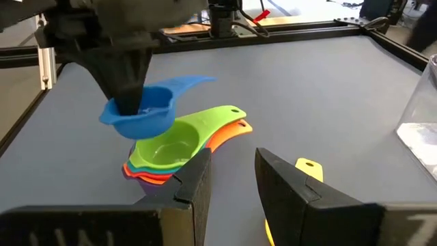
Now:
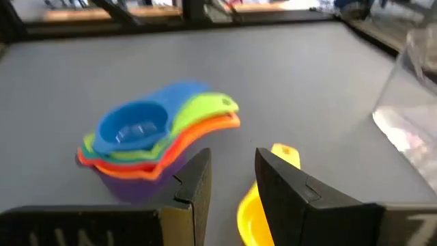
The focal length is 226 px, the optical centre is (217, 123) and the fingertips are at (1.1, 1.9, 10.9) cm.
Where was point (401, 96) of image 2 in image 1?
[427, 112]
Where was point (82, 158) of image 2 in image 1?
[129, 172]
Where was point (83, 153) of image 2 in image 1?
[130, 168]
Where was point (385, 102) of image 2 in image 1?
[410, 116]
